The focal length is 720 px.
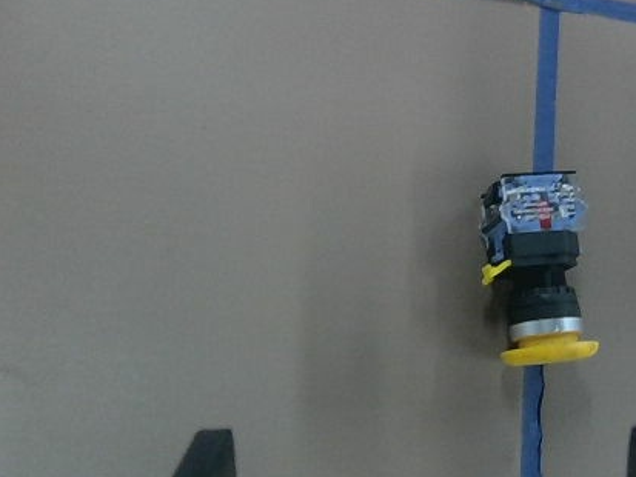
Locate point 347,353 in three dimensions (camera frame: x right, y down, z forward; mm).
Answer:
(12, 47, 292)

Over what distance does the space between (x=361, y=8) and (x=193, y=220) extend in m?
0.120

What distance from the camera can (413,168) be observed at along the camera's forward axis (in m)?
0.311

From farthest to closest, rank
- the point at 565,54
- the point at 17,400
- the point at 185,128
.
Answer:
the point at 565,54, the point at 185,128, the point at 17,400

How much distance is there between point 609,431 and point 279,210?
170 mm

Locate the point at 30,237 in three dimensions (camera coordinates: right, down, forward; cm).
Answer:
(-11.0, 0.0, 28.7)

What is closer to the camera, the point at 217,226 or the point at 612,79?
the point at 217,226

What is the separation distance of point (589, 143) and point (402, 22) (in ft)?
0.330

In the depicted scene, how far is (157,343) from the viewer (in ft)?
0.932

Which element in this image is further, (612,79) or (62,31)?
(612,79)

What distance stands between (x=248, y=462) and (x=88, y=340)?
0.077 m

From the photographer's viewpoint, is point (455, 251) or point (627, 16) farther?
point (627, 16)

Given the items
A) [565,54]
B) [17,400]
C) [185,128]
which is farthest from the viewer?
[565,54]

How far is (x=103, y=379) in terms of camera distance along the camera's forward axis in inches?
11.00

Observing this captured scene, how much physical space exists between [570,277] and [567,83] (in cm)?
9.1

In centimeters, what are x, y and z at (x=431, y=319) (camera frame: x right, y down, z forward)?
(4.8, 3.4, 29.9)

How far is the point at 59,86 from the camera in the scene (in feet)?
0.987

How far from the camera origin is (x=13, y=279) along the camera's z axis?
28.3 centimetres

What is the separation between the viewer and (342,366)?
0.953 feet

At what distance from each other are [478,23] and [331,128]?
0.086 metres

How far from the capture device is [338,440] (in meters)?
0.284

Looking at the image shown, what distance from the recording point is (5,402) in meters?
0.274

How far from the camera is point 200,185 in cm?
29.9
